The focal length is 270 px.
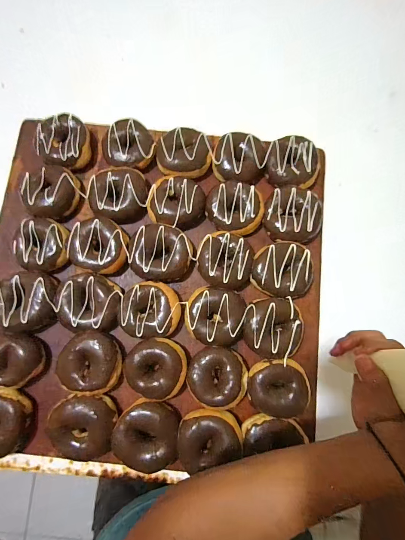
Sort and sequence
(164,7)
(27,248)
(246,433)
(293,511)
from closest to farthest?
(293,511), (246,433), (27,248), (164,7)

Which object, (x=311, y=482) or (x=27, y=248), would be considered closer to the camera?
(x=311, y=482)

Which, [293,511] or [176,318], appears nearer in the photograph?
[293,511]

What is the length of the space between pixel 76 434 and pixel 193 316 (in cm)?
24.1

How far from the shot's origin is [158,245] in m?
0.442

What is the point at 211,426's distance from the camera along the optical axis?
0.400m

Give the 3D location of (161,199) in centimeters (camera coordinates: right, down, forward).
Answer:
(-7.0, -11.9, 46.1)

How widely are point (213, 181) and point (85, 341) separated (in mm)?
351

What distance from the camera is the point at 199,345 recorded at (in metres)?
0.456

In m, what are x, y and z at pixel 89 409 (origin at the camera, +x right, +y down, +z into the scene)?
(-0.166, 0.204, 0.399)

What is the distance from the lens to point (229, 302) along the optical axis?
0.433 metres

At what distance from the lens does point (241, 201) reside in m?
0.458

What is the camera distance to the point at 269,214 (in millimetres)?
463

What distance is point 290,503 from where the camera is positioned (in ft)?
0.734

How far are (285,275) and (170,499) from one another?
321 millimetres

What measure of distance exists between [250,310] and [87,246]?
0.933 feet

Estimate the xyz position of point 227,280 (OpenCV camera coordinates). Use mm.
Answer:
(40, 17, 430)

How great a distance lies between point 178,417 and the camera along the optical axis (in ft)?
1.398

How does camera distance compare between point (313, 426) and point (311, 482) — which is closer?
point (311, 482)

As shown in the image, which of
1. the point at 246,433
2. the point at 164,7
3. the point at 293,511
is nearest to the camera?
the point at 293,511

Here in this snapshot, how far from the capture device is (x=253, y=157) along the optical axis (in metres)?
0.469

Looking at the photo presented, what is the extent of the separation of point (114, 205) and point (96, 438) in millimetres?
361

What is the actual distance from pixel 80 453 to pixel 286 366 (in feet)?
1.080
